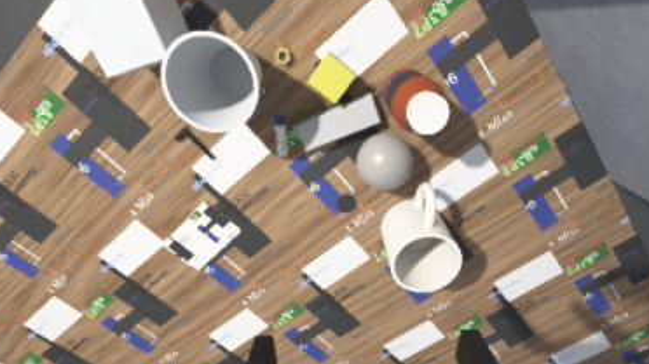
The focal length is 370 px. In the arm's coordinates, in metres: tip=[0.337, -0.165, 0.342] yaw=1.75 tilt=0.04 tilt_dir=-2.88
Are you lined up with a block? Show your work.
Block: at (339, 122)
Where the gripper would land: (342, 134)
Offset right in the image ≈ -0.003 m
Offset up in the image ≈ 0.017 m
Image right, in the arm's axes = (cos(yaw), sin(yaw)) = (cos(1.75), sin(1.75)) = (-0.178, 0.984)
Image up, in the arm's axes = (-sin(yaw), cos(yaw)) = (-0.984, -0.178)
Move = offset right × image right + offset up × image up = -0.003 × (-0.178, 0.984) + 0.017 × (-0.984, -0.178) = (-0.016, -0.006) m
Target = tip + move = (0.337, -0.165) + (-0.016, -0.006) = (0.321, -0.171) m
Distance to move = √((-0.016)² + (-0.006)²) = 0.017 m
Lined up (within 0.02 m)? 0.017 < 0.02, so yes
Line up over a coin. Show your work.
Coin: at (346, 202)
Where the gripper would land: (342, 134)
Offset right in the image ≈ 0.003 m
Offset up in the image ≈ -0.079 m
Image right, in the arm's axes = (cos(yaw), sin(yaw)) = (cos(1.75), sin(1.75)) = (-0.178, 0.984)
Image up, in the arm's axes = (-sin(yaw), cos(yaw)) = (-0.984, -0.178)
Move = offset right × image right + offset up × image up = 0.003 × (-0.178, 0.984) + (-0.079) × (-0.984, -0.178) = (0.077, 0.017) m
Target = tip + move = (0.337, -0.165) + (0.077, 0.017) = (0.414, -0.148) m
Distance to move = √(0.077² + 0.017²) = 0.079 m
Lined up before moving (within 0.02 m)? 0.079 ≥ 0.02, so no
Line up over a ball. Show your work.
Ball: at (384, 161)
Where the gripper would land: (342, 134)
Offset right in the image ≈ 0.038 m
Offset up in the image ≈ -0.011 m
Image right, in the arm's axes = (cos(yaw), sin(yaw)) = (cos(1.75), sin(1.75)) = (-0.178, 0.984)
Image up, in the arm's axes = (-sin(yaw), cos(yaw)) = (-0.984, -0.178)
Move = offset right × image right + offset up × image up = 0.038 × (-0.178, 0.984) + (-0.011) × (-0.984, -0.178) = (0.004, 0.039) m
Target = tip + move = (0.337, -0.165) + (0.004, 0.039) = (0.341, -0.126) m
Distance to move = √(0.004² + 0.039²) = 0.039 m
Lined up before moving (within 0.02 m)? 0.039 ≥ 0.02, so no
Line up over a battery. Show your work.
Battery: at (280, 133)
Where the gripper would land: (342, 134)
Offset right in the image ≈ -0.064 m
Offset up in the image ≈ 0.006 m
Image right, in the arm's axes = (cos(yaw), sin(yaw)) = (cos(1.75), sin(1.75)) = (-0.178, 0.984)
Image up, in the arm's axes = (-sin(yaw), cos(yaw)) = (-0.984, -0.178)
Move = offset right × image right + offset up × image up = -0.064 × (-0.178, 0.984) + 0.006 × (-0.984, -0.178) = (0.005, -0.064) m
Target = tip + move = (0.337, -0.165) + (0.005, -0.064) = (0.342, -0.229) m
Distance to move = √(0.005² + (-0.064)²) = 0.064 m
Lined up before moving (within 0.02 m)? 0.064 ≥ 0.02, so no
